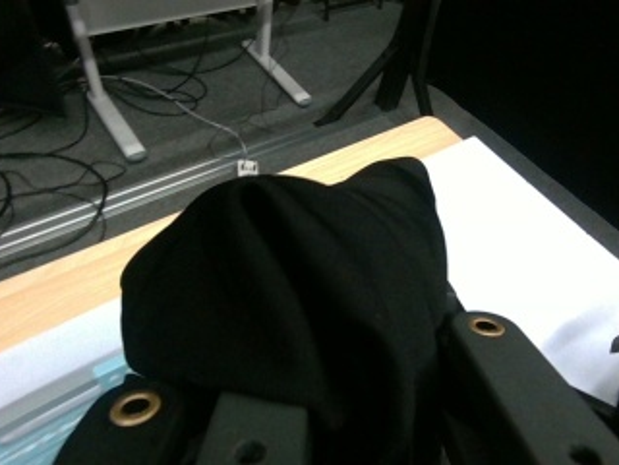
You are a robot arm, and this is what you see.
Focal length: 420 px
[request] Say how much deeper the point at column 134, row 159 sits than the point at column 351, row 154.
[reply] Around 76.3 centimetres
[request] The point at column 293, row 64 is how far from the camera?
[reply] Around 195.4 centimetres
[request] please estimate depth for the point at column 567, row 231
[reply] Around 64.7 centimetres
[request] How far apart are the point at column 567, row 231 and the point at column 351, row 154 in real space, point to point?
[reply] Around 36.6 centimetres
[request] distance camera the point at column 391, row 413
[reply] Around 6.3 centimetres
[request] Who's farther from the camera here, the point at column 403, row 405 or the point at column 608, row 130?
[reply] The point at column 608, row 130
